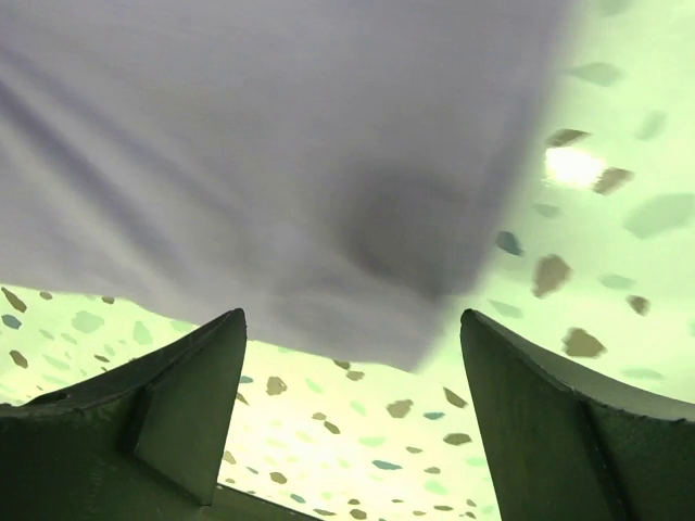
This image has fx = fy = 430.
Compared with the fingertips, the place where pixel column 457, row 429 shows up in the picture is lower.
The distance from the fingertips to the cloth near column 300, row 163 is 59 mm.
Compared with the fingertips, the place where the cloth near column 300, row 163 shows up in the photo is higher.
